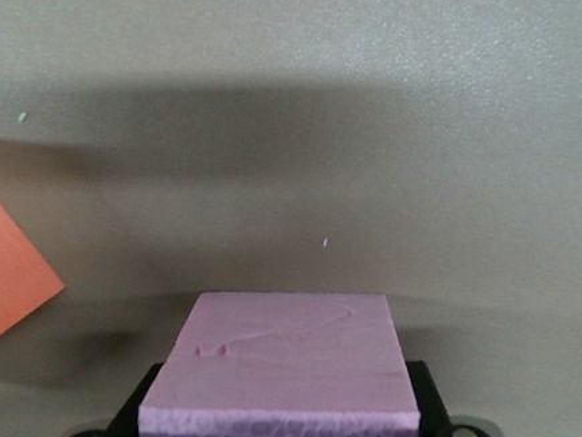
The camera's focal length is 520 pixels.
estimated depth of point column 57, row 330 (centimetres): 18.1
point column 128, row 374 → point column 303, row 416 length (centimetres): 9.3
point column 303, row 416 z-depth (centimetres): 11.1
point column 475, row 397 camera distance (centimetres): 17.6
